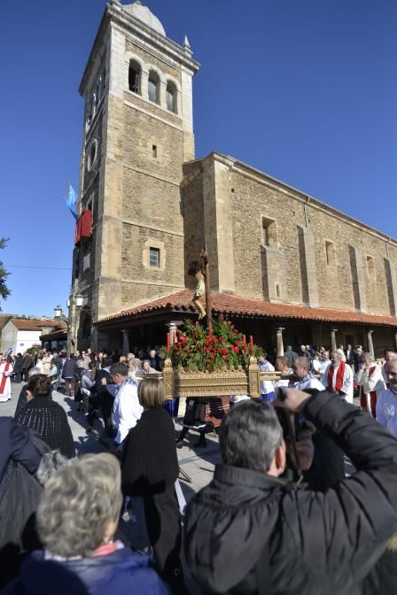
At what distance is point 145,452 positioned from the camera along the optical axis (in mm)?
2836

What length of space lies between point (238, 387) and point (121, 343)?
12.1 metres

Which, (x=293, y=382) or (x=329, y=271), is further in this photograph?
(x=329, y=271)

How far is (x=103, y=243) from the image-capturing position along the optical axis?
600 inches

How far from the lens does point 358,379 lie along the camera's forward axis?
655cm

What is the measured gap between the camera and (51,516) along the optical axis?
115cm

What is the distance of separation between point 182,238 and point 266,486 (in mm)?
17372

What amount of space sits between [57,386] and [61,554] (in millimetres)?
14734

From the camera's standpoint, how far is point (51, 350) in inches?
1022

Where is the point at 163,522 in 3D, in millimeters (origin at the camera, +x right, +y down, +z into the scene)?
(-282, 1823, 2676)

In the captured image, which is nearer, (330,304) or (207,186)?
(207,186)

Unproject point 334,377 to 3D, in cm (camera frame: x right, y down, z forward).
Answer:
(257, 151, 624)

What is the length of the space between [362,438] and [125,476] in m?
2.25

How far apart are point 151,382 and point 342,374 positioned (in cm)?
441

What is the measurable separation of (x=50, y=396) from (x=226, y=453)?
2.71 m

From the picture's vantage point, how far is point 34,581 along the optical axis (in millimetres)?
1059

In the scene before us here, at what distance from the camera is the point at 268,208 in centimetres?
1836

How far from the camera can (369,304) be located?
23.0 metres

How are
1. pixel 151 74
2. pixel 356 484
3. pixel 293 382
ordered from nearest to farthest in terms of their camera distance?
pixel 356 484, pixel 293 382, pixel 151 74

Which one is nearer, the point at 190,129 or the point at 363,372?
the point at 363,372

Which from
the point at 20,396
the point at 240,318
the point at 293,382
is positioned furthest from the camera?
the point at 240,318

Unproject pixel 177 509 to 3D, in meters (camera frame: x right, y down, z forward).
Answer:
(-0.18, 1.79, 2.80)

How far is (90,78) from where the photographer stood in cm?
2067
